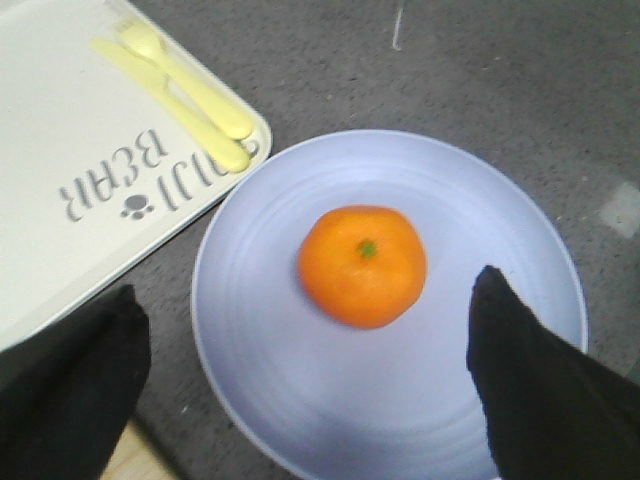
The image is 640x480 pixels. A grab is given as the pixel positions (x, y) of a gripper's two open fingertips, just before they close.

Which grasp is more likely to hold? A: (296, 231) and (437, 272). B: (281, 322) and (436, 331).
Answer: A

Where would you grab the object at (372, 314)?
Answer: [[286, 248], [435, 296]]

